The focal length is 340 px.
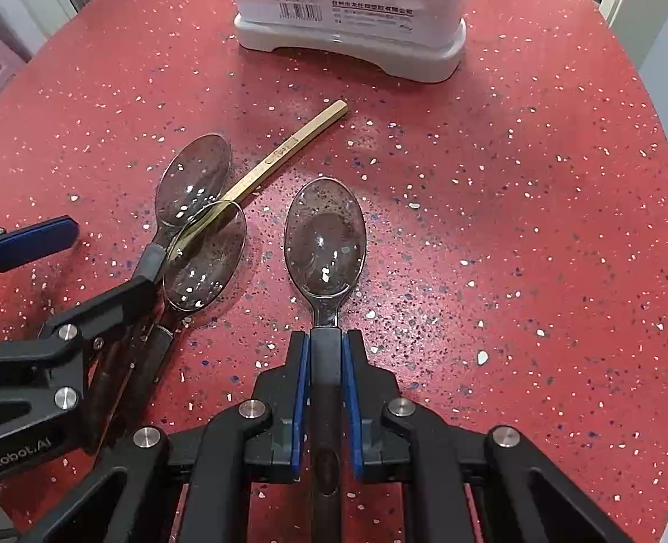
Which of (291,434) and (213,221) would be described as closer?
(291,434)

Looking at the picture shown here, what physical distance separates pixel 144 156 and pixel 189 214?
71 mm

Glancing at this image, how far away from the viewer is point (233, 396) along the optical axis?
127 mm

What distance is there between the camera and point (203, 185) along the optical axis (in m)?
0.14

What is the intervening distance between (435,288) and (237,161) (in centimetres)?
11.4

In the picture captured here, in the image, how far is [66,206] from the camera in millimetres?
167

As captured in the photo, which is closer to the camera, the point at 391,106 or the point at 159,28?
the point at 391,106

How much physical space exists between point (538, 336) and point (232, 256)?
134 mm

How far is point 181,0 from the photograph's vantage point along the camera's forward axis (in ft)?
0.83

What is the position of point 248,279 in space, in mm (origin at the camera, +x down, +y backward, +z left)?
(4, -143, 36)

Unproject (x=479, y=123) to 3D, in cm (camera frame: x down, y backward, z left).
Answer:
(-8.0, -16.4, -8.1)

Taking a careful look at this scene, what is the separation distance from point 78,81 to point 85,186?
6.26 inches

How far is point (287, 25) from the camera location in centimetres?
17.2

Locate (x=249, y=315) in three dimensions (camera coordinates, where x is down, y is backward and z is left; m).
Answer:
(0.018, -0.138, 0.035)

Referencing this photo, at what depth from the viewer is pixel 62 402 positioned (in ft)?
0.22

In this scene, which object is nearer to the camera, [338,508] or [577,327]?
[338,508]

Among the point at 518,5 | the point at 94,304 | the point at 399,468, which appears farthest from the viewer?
the point at 518,5

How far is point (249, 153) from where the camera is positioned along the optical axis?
166 mm

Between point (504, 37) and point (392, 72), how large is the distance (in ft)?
0.39

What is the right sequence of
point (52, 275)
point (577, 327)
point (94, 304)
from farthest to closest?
point (52, 275) → point (577, 327) → point (94, 304)

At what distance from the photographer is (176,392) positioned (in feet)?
0.42

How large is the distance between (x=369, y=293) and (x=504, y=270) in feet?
0.20

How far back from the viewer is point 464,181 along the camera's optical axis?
0.15 meters
